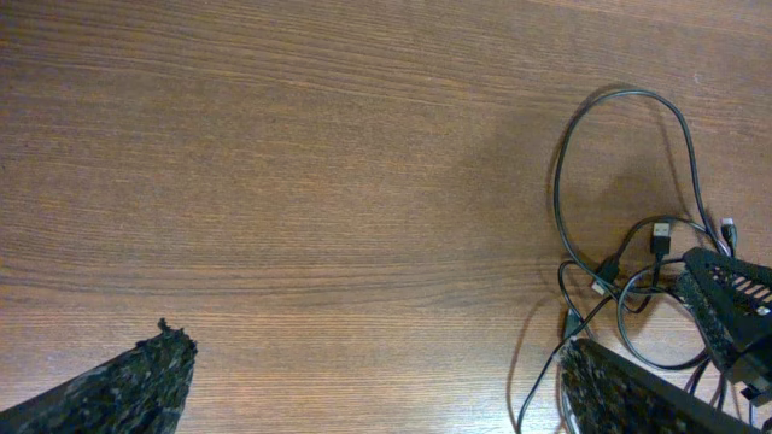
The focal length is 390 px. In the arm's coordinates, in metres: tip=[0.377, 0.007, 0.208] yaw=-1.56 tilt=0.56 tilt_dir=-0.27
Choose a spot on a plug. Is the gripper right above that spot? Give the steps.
Plug: pixel (607, 271)
Where the gripper would land: (336, 282)
Offset right in the image: about 0.242 m
Offset up in the image: about 0.008 m
Image right, in the arm's axes = (cos(yaw), sin(yaw)) = (cos(-1.56), sin(-1.56)) = (0.011, -1.000)
Image up, in the arm's axes = (-sin(yaw), cos(yaw)) = (1.000, 0.011)
Move = offset right * image right + offset up * image up = 0.242 * (0.011, -1.000) + 0.008 * (1.000, 0.011) = (0.011, -0.242) m
Goal = tip + move = (0.377, 0.007) + (0.011, -0.242) = (0.388, -0.235) m
Length of the move = sqrt(0.011^2 + (-0.242)^2) = 0.242 m
Lined up (within 0.02 m)? 0.242 >= 0.02, so no
